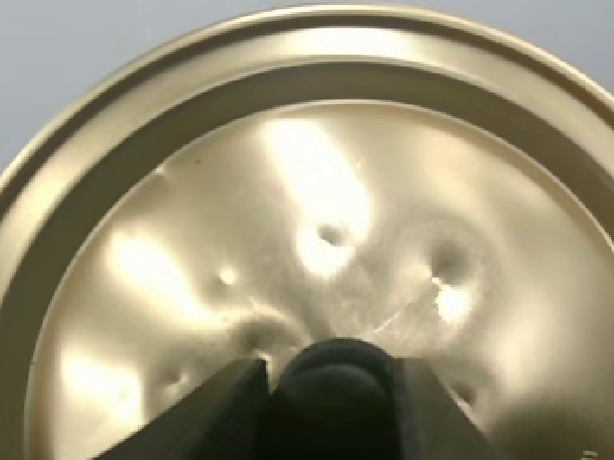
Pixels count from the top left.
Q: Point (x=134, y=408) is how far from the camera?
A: 151mm
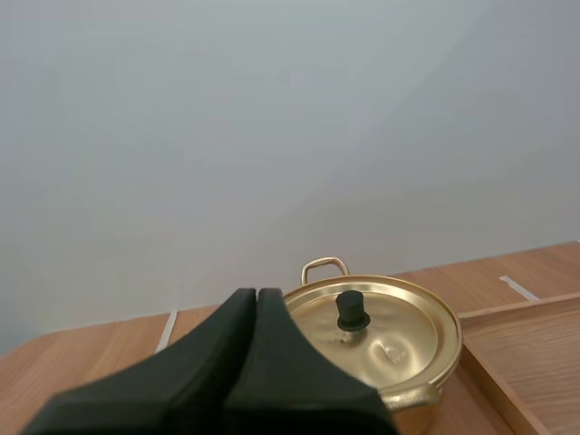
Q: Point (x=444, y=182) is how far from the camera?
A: 475mm
